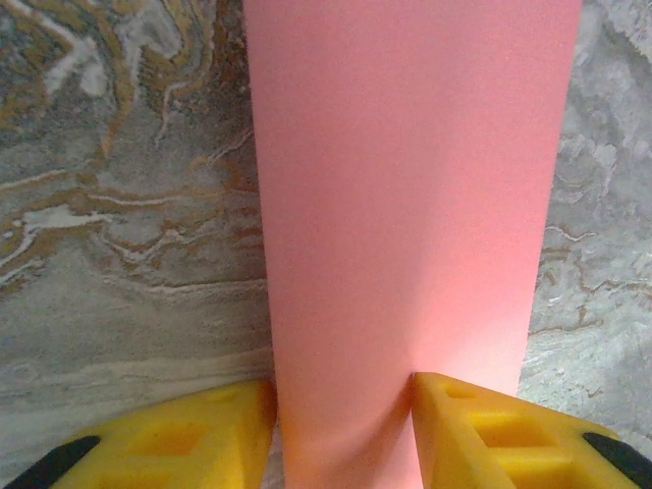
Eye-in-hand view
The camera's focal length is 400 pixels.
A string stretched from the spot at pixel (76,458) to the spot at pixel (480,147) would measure 93 millimeters.
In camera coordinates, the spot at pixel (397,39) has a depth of 69 millimeters.
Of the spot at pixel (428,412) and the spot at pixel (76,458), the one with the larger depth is the spot at pixel (428,412).
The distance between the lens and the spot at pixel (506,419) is 70 millimeters.
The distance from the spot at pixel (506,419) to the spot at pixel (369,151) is 54 millimeters.
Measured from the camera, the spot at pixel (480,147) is 88 millimeters away.
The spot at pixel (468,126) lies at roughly 84 millimeters from the camera.
